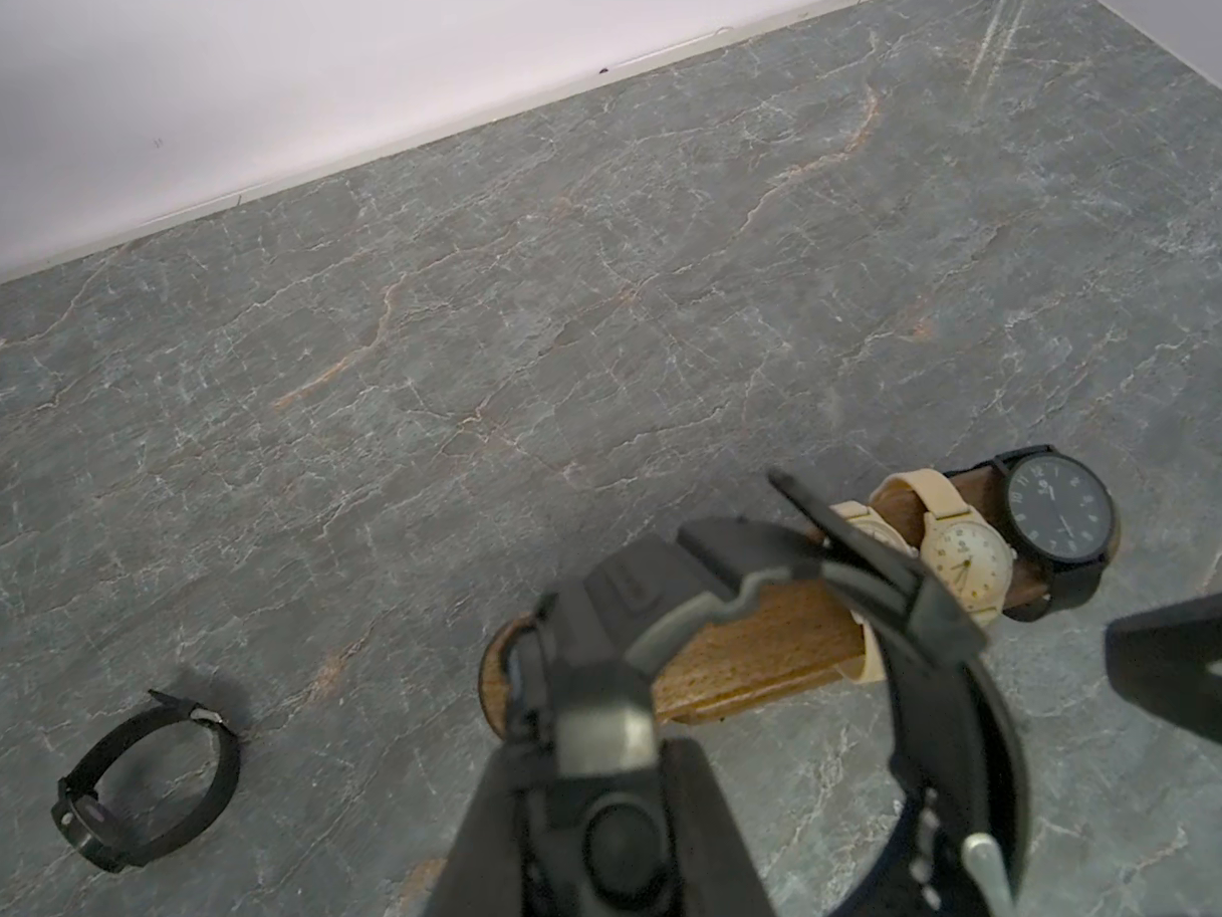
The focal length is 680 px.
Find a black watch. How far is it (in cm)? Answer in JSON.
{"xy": [1054, 500], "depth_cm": 26.0}
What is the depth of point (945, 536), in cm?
25.5
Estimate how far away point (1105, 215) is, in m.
0.443
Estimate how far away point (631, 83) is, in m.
0.561
